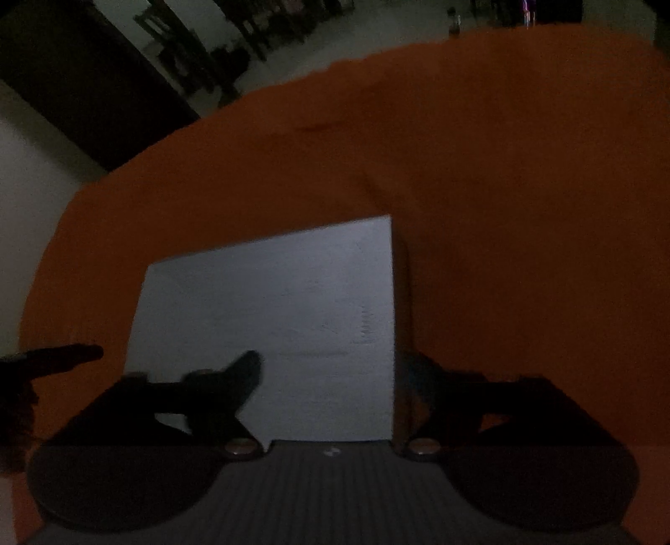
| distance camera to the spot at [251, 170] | 47 cm |
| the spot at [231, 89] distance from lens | 142 cm |
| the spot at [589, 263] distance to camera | 22 cm |
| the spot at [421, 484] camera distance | 5 cm |
